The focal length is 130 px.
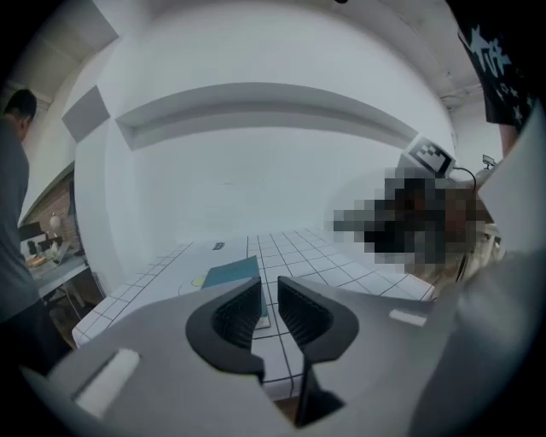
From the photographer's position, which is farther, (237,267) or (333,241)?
(333,241)

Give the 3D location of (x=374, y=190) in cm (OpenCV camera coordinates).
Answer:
(75.0, -19.3, 78.7)

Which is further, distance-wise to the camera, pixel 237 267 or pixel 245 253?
pixel 245 253

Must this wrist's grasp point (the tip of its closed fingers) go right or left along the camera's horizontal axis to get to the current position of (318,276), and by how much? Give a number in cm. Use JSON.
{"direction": "right", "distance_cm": 10.9}

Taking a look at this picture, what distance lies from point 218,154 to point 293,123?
44.8 centimetres

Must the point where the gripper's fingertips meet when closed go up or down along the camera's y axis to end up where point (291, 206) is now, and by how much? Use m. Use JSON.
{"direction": "up", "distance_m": 0.108}

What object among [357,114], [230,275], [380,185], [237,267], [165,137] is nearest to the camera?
[230,275]

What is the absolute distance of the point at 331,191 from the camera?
72.1 centimetres

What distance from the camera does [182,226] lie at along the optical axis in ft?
1.963

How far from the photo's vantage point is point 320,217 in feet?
2.392

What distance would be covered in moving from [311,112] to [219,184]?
2.252 ft

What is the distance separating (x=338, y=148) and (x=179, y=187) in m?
0.934

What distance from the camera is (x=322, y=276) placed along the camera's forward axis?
0.296m

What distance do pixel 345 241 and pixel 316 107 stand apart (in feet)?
2.537

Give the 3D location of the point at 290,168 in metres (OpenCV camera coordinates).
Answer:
(0.097, -0.260, 0.661)

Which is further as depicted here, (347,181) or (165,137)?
(347,181)

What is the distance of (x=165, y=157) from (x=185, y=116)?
251 millimetres

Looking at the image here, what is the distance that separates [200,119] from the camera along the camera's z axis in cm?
53.7

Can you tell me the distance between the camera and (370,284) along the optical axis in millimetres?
230

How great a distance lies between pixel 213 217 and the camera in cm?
62.3

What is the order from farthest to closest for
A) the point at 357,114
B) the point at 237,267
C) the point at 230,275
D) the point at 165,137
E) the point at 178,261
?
the point at 357,114 → the point at 165,137 → the point at 178,261 → the point at 237,267 → the point at 230,275

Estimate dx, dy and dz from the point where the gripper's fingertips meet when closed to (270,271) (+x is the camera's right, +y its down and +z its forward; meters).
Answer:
(-0.012, 0.098, 0.228)

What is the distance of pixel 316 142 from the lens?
2.177 ft

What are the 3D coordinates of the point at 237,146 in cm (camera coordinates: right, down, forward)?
(-17.7, -36.1, 59.7)

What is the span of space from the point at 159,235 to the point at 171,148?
1.570 feet

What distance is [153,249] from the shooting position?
579 millimetres

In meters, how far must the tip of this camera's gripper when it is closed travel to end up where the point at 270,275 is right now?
0.235
